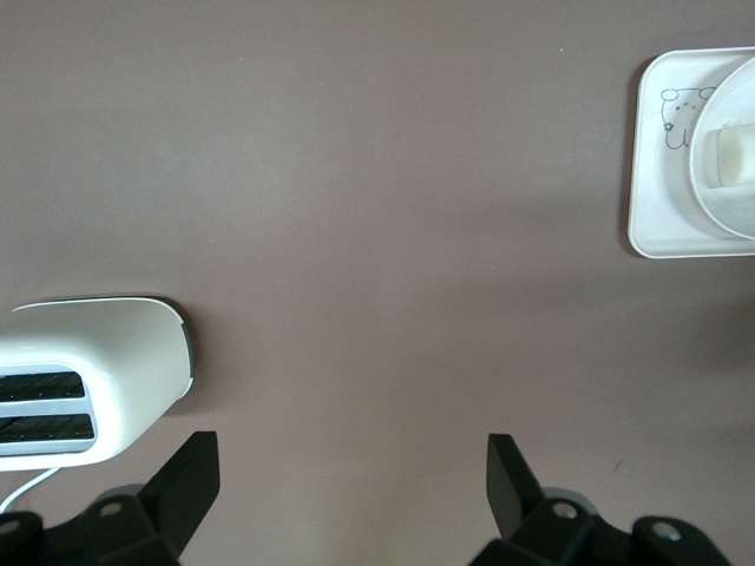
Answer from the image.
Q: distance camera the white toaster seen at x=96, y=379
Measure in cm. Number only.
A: 40.2
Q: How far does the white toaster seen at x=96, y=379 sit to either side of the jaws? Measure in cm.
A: left by 24.3
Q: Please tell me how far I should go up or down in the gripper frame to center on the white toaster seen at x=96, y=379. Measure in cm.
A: down by 3.9
